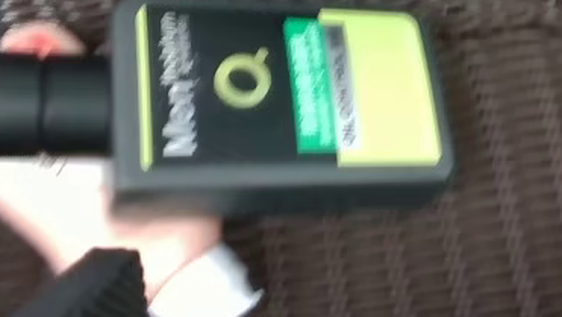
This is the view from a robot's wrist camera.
Prompt: If the items were listed from top to bottom as they appear in the image, would the dark green pump bottle near (276, 108) come before the pink tube near (24, 176)?
Response: yes

Prompt: Would swinging the camera left bring the pink tube near (24, 176) closer to the middle of the image?
Response: yes

Prompt: Which way should I push the pink tube near (24, 176) to get it closer to the dark green pump bottle near (276, 108): left or right, from the camera's view?
Response: right

Prompt: In a top-to-bottom list of what's in the photo, would the dark green pump bottle near (276, 108) be placed after the pink tube near (24, 176)?
Response: no

